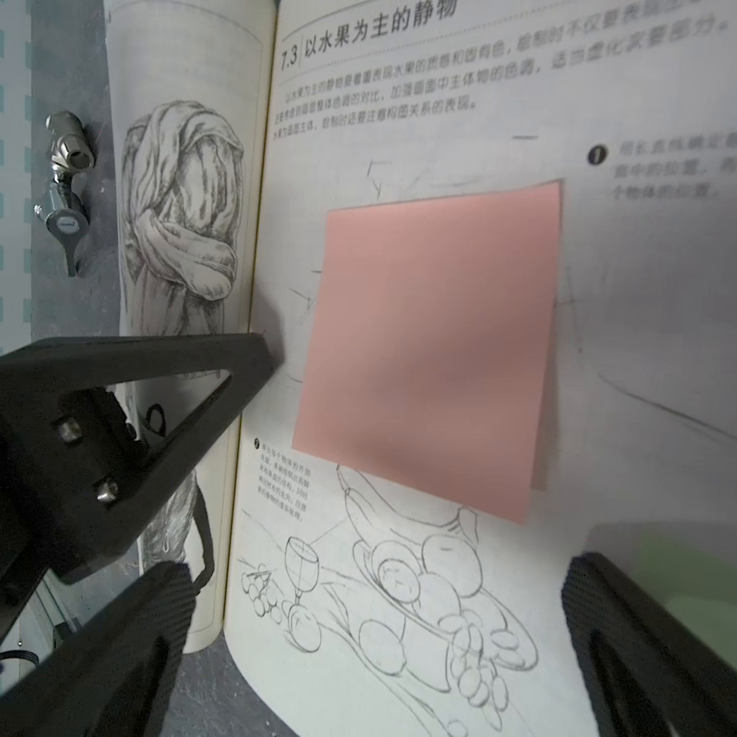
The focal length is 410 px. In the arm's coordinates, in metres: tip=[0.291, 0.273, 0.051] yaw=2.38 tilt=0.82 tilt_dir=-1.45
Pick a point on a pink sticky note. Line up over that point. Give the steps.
Pink sticky note: pixel (436, 352)
Going straight down, the gripper lands at: (452, 546)
Offset right in the picture ≈ -0.003 m
Offset up in the picture ≈ 0.052 m
Picture right, in the arm's axes = (cos(yaw), sin(yaw)) = (cos(2.38), sin(2.38)) = (-0.724, 0.690)
Picture up, in the arm's axes = (-sin(yaw), cos(yaw)) = (-0.690, -0.724)
Move = offset right * picture right + offset up * picture up = -0.003 * (-0.724, 0.690) + 0.052 * (-0.690, -0.724) = (-0.034, -0.040) m
New position = tip + move = (0.291, 0.273) + (-0.034, -0.040) = (0.257, 0.233) m
Distance to move = sqrt((-0.034)^2 + (-0.040)^2) = 0.052 m
Lined up already (within 0.02 m)? 0.052 >= 0.02, so no
